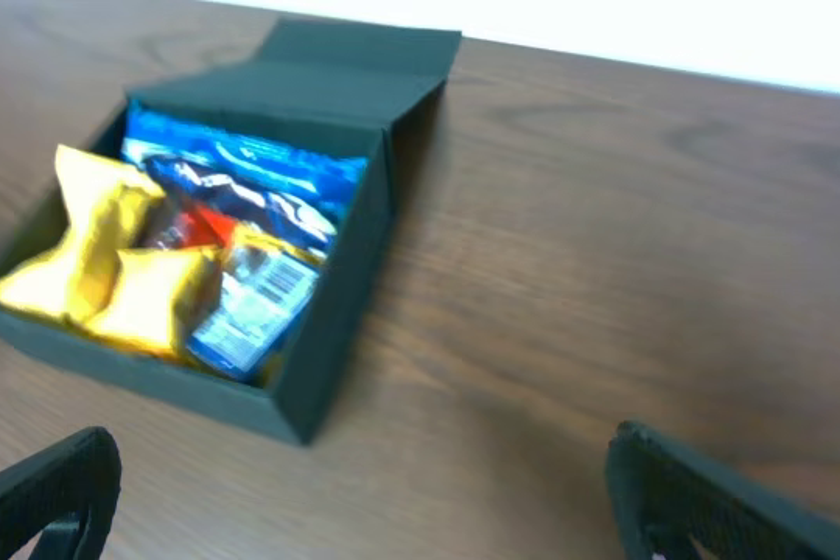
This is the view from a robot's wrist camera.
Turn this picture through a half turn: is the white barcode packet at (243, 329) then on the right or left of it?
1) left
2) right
2
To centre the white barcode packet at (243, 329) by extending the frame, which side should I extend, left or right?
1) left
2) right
1
